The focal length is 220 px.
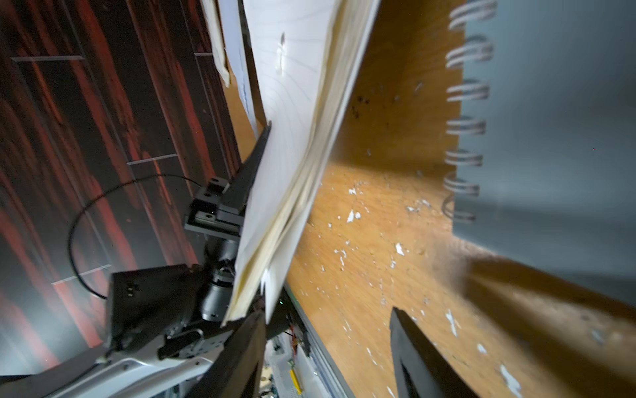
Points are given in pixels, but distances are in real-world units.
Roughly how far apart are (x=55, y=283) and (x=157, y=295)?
0.63 metres

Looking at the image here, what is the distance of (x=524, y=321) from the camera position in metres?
0.07

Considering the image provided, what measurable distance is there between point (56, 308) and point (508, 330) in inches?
35.71

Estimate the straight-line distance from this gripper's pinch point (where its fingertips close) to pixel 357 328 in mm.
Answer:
119

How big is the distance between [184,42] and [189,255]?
0.55 metres

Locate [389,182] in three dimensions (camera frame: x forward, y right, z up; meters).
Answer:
(0.110, 0.034, 0.007)

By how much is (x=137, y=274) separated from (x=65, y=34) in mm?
617

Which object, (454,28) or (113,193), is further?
(113,193)

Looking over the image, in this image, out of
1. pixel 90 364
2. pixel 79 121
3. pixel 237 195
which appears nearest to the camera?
pixel 237 195

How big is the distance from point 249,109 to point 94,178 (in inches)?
19.94

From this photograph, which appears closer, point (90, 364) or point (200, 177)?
point (90, 364)

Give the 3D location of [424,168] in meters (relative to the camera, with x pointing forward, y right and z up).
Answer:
(0.089, 0.041, 0.011)

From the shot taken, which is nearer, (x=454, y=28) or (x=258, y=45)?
(x=454, y=28)

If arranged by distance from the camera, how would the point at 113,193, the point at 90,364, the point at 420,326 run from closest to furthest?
the point at 420,326 → the point at 90,364 → the point at 113,193

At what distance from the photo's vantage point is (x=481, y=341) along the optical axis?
0.288 ft

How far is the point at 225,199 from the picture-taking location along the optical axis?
19.2 cm

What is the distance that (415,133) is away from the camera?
0.09m

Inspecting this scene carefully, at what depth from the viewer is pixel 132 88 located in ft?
1.77

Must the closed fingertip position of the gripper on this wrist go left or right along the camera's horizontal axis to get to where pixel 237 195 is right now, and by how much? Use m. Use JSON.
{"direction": "left", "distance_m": 0.073}

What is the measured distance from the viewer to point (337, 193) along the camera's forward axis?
162mm

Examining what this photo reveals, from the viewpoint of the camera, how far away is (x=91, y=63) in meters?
0.50

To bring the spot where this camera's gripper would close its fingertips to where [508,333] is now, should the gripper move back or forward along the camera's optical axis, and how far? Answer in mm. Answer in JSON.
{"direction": "back", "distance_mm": 18}

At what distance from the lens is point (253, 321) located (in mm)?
85

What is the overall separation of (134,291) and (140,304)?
1.4 centimetres

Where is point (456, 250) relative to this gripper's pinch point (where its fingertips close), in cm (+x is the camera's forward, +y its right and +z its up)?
(-0.9, 5.2, 3.2)

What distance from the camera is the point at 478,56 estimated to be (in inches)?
2.39

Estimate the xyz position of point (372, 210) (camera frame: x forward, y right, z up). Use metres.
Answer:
(0.129, 0.030, -0.007)
